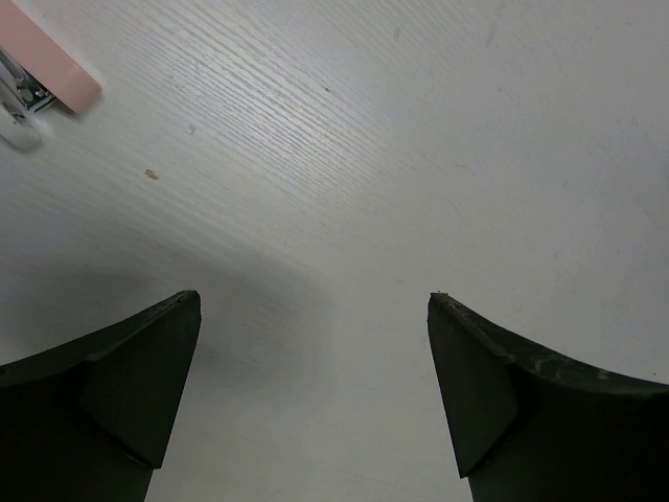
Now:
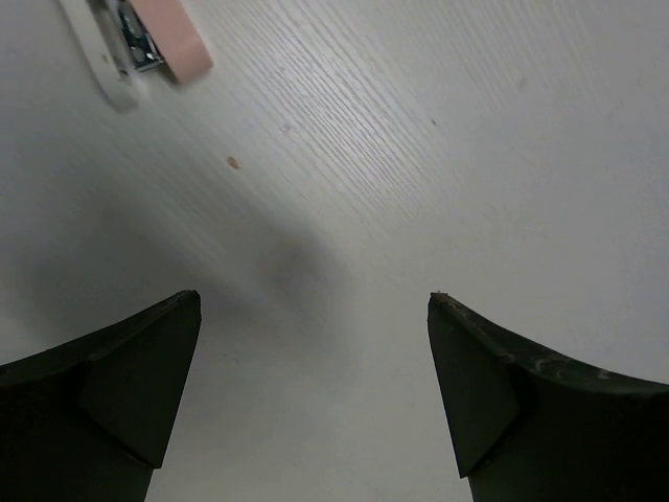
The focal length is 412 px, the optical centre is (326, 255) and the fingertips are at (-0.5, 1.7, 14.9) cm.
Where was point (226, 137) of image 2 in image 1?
[137, 152]
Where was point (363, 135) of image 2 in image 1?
[265, 118]
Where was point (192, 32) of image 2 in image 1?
[72, 63]
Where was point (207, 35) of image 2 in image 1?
[89, 62]
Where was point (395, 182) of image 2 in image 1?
[311, 154]
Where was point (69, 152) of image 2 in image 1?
out of view
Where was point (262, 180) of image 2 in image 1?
[184, 183]
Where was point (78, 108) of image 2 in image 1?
out of view
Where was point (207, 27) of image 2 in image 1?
[87, 55]
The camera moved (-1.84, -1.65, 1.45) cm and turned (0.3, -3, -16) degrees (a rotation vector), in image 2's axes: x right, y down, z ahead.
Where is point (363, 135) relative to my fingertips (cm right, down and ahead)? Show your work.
Same point in image 1: (265, 118)
Lens distortion: small
Without the rotation = (265, 118) rotated by (-0.3, 3, 16) degrees = (326, 112)
Parallax in x = 326 − 363 = -37 px
Pixels from centre = 326 − 326 = 0 px
Depth = (focal length × move right − pixels from centre × move ahead) / parallax = (412 × (-1.84) − 0 × 1.45) / (-37) = (-758.08 − 0) / (-37) = -758.08 / (-37) = 20.5 cm
Right of the camera = (x − centre x) × depth / focal length = (363 − 326) × 20.5 / 412 = 1.8 cm
Down from the camera = (y − centre y) × depth / focal length = (135 − 255) × 20.5 / 412 = -6.0 cm
From the fingertips = (right, down, depth) − fingertips = (1.8, -6.0, 20.5) − (-0.5, 1.7, 14.9) = (2.3, -7.7, 5.6) cm
Is that point where the fingertips would close? no
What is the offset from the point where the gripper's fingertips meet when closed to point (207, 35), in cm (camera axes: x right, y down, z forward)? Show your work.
Same point in image 1: (89, 62)
Lens distortion: small, but there's too little parallax to triangulate reliably
Depth by eye ≈ 17.2 cm
Right of the camera = (x − centre x) × depth / focal length = (207 − 326) × 17.2 / 412 = -5.0 cm
Down from the camera = (y − centre y) × depth / focal length = (35 − 255) × 17.2 / 412 = -9.2 cm
From the fingertips = (right, down, depth) − fingertips = (-5.0, -9.2, 17.2) − (-0.5, 1.7, 14.9) = (-4.5, -10.9, 2.3) cm
Is that point where the fingertips would close? no
